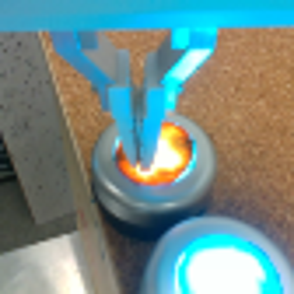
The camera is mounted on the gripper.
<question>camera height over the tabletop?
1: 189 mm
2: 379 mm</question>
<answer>1</answer>
